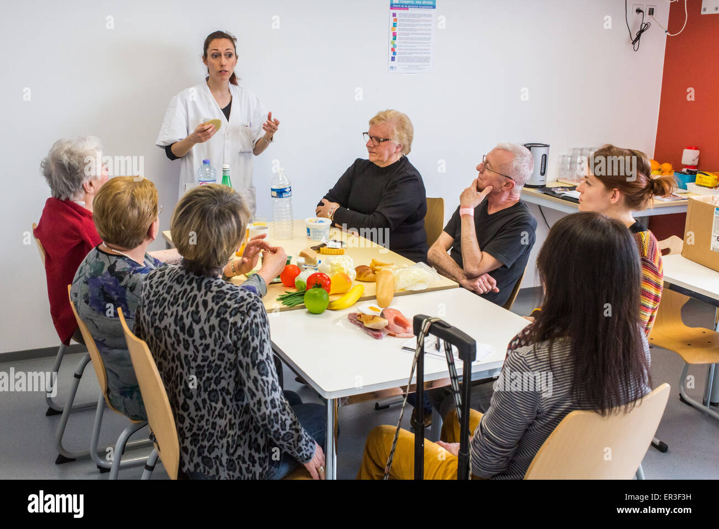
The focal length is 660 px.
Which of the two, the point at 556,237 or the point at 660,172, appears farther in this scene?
the point at 660,172

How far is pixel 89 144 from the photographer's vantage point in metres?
2.64

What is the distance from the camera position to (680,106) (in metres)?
4.91

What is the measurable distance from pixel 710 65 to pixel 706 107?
282 millimetres

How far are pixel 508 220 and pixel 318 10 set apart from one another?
6.13 ft

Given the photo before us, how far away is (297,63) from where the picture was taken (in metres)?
3.86

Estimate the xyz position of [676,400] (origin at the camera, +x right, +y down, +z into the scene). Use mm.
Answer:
(1565, 673, 3277)

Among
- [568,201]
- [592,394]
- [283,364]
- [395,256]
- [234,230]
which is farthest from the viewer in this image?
[568,201]

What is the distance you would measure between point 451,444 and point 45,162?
189cm

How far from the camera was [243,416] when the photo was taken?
1.64m

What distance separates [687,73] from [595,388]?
427 cm

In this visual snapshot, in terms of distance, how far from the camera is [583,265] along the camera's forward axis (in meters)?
1.38

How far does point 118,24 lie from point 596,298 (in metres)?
2.97

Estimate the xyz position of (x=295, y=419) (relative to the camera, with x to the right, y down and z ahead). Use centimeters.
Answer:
(-16, 39, 168)

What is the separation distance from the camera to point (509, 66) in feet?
14.7

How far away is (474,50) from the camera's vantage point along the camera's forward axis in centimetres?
434

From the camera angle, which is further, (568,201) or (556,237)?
(568,201)

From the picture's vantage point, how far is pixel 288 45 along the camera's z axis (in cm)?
381

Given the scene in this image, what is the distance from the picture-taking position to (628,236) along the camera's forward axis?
54.7 inches

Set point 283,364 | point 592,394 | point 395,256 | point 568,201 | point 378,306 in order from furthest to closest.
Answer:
point 568,201, point 283,364, point 395,256, point 378,306, point 592,394

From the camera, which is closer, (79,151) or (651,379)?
(651,379)

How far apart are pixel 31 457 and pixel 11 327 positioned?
1133mm

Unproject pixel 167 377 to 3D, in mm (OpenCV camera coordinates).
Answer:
(-480, 283, 1662)
